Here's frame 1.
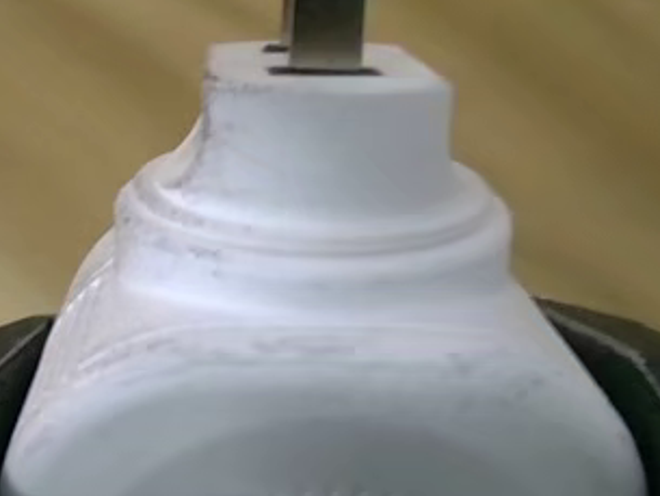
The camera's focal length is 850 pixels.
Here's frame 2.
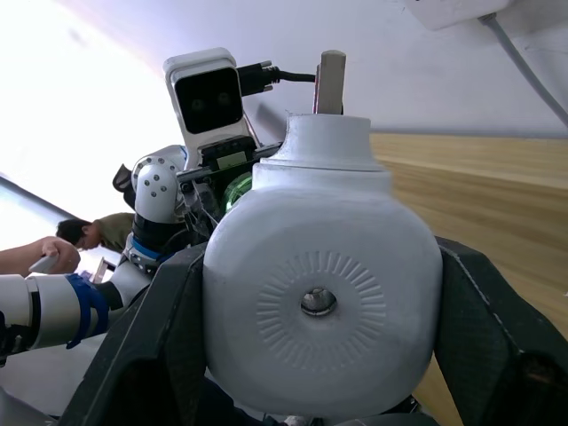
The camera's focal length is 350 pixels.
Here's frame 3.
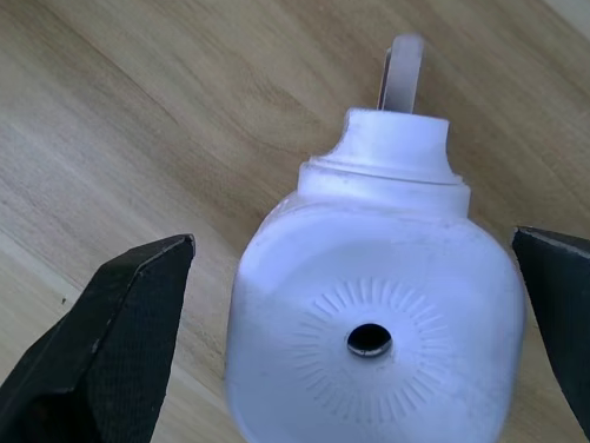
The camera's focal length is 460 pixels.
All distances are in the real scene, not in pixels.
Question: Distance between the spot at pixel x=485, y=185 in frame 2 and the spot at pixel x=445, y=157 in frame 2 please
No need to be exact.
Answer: It comes to 3 in.

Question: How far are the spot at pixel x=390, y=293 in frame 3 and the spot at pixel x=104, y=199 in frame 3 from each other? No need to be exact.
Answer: Estimated: 3 in.

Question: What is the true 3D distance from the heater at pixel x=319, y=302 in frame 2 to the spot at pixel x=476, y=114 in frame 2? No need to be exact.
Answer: I get 20 in.

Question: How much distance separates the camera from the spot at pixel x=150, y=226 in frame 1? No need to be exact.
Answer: It's 3 in away.

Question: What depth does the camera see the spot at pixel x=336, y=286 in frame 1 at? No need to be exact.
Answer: The spot at pixel x=336, y=286 in frame 1 sits about 3 in away.

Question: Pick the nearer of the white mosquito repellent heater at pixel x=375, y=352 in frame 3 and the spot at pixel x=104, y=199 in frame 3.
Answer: That would be the white mosquito repellent heater at pixel x=375, y=352 in frame 3.

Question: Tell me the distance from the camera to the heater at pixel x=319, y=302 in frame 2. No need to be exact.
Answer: Somewhere near 3 in.

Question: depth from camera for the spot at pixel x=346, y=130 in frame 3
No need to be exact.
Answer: About 4 in.

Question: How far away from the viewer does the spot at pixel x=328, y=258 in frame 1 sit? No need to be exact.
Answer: Depth: 3 in.

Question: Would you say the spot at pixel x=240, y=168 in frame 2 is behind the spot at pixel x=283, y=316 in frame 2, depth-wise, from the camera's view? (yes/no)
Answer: yes

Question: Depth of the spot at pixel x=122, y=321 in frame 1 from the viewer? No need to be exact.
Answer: Approximately 3 in.

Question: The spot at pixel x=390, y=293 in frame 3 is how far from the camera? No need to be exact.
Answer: Roughly 3 in from the viewpoint.

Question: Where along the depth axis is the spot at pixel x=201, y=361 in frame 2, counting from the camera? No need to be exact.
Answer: 3 in or so.

